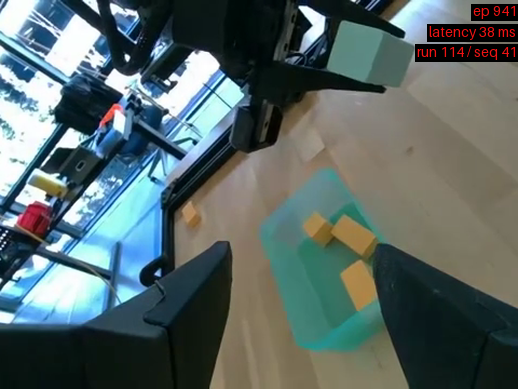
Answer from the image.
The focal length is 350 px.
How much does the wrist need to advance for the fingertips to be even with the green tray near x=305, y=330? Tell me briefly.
Around 19.7 centimetres forward.
